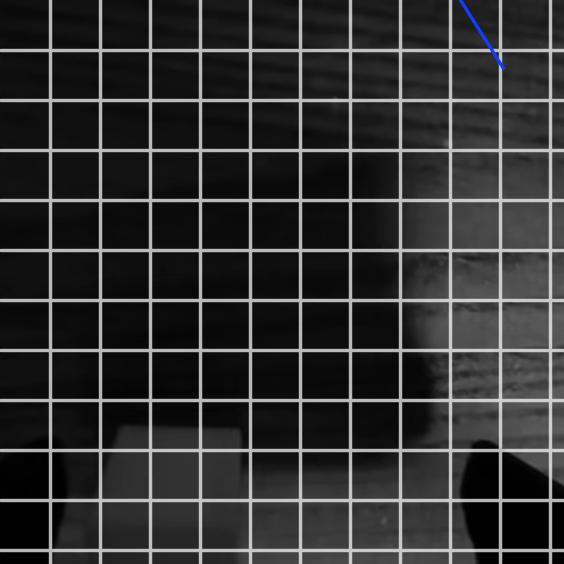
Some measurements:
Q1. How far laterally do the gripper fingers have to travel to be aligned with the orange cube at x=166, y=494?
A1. Approximately 16 millimetres to the left.

